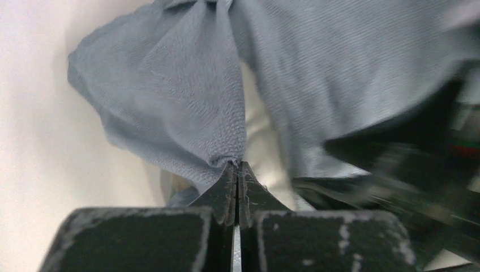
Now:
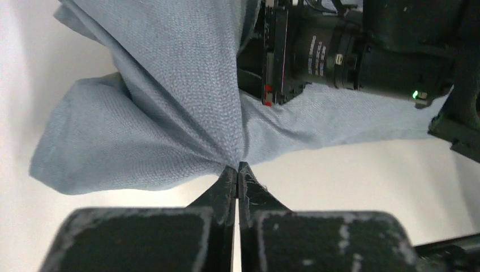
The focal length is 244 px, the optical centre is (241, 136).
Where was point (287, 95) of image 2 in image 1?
moved
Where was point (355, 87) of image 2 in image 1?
moved
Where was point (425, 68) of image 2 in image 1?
moved
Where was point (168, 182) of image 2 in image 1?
hidden
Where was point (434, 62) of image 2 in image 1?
moved
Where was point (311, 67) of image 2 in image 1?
moved
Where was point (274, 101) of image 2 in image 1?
moved
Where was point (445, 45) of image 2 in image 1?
moved
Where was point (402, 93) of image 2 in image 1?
moved
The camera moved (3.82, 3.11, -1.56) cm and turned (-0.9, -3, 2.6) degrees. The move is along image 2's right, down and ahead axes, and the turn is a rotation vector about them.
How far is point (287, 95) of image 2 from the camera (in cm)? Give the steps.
Same point in image 1: it moved, so can't triangulate
Depth ≈ 23.2 cm
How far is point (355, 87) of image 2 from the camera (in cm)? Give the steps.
Same point in image 1: it moved, so can't triangulate
Depth ≈ 19.2 cm
